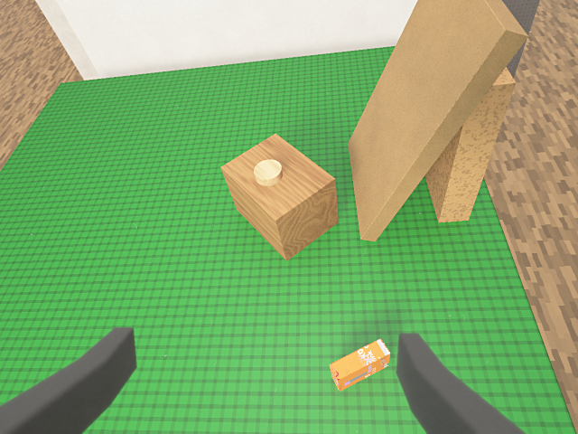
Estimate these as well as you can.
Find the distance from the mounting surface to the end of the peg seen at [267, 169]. 10 mm
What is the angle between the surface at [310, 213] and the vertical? 0°
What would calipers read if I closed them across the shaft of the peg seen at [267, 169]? 30 mm
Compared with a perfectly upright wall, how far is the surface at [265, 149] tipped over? 90°
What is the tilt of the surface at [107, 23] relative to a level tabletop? 90°
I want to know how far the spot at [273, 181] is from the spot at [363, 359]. 194 mm
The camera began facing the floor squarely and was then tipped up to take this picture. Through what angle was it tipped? 39°
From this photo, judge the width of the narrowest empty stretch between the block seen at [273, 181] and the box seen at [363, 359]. 134 mm
